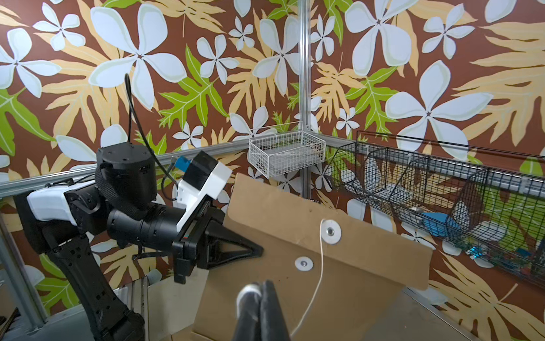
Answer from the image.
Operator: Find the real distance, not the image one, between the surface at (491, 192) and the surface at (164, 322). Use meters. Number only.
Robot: 0.882
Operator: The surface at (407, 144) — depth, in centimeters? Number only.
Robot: 63.9
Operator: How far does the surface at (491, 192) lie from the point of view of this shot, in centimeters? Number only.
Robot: 51.4
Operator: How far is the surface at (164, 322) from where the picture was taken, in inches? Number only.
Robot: 24.7
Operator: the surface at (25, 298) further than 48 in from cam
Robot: no
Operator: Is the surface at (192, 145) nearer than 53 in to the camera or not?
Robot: yes
